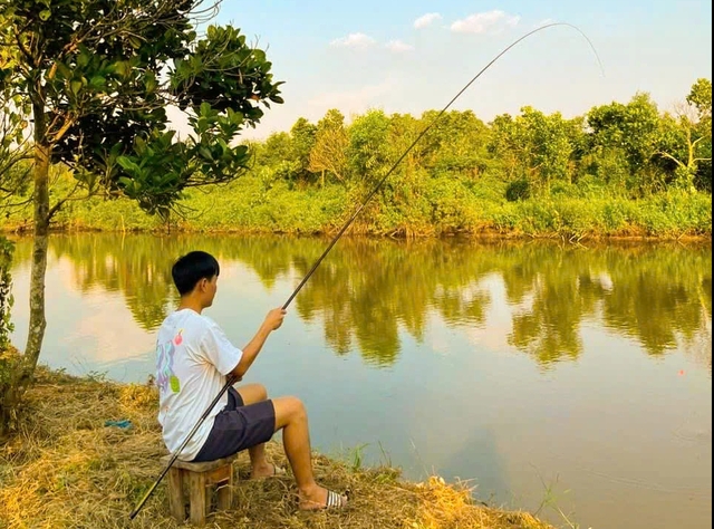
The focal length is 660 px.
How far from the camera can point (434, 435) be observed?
4594mm

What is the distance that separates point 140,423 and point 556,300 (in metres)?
7.44

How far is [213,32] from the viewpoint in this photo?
347 centimetres

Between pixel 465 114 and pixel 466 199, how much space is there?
10.0 metres

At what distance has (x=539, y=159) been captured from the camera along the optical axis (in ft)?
69.6

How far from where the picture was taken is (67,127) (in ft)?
10.9

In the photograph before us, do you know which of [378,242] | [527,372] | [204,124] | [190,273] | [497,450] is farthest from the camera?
[378,242]

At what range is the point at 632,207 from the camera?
58.6 feet

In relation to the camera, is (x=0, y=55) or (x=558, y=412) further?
(x=558, y=412)

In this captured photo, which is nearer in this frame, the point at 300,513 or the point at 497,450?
the point at 300,513

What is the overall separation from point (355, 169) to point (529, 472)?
59.6 ft

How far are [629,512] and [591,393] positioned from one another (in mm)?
2016

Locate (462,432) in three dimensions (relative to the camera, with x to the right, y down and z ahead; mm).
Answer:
(743, 1183, 4656)

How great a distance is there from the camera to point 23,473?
2814mm

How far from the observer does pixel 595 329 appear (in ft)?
25.3

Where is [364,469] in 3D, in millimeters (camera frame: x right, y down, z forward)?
(37, 1043, 3369)

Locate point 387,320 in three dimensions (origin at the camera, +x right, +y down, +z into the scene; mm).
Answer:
(399, 732, 8594)

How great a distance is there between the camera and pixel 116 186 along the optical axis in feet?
11.1

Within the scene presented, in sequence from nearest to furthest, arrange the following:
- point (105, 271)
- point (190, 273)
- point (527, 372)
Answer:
point (190, 273) < point (527, 372) < point (105, 271)

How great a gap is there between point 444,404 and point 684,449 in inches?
68.0

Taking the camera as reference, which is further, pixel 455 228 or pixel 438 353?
pixel 455 228

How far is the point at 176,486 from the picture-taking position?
2361 millimetres

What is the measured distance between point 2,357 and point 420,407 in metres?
2.99
